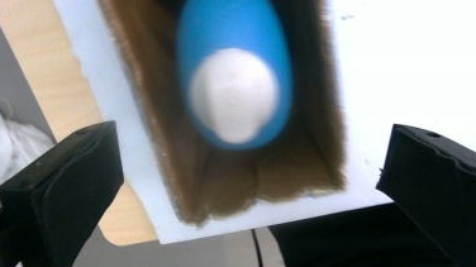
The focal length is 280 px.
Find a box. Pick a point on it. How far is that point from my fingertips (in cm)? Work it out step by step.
Where the fingertips would meet: at (247, 141), depth ≈ 11.4 cm
Box: at (203, 190), depth ≈ 17.6 cm
Forward = object depth − fingertip depth = 17.6 − 11.4 = 6.2 cm
Right of the fingertips ≈ -2.3 cm
Down from the fingertips ≈ 3.6 cm
Distance = √(forward² + right² + down²) = √(6.2² + (-2.3)² + 3.6²) = 7.5 cm
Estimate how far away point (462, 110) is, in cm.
28.6
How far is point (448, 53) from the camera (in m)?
0.270
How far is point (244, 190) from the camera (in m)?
0.164
